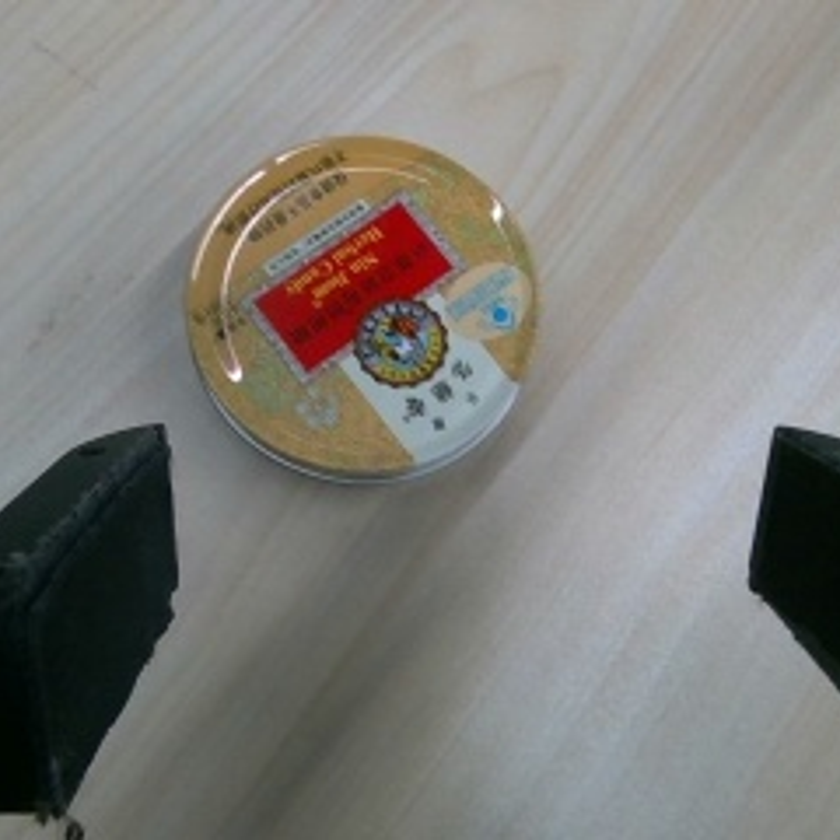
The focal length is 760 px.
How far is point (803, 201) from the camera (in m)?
0.188
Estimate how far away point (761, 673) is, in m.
0.164
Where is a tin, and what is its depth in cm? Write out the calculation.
Pixel: (362, 309)
Edge pixels: (187, 309), (537, 309)
Apparent span = 537 - 187 = 350 px
Physical span ~ 6.8 cm
Depth = focal length * physical span / apparent span = 760 * 6.8 / 350 = 14.8 cm
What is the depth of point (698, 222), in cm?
18.4
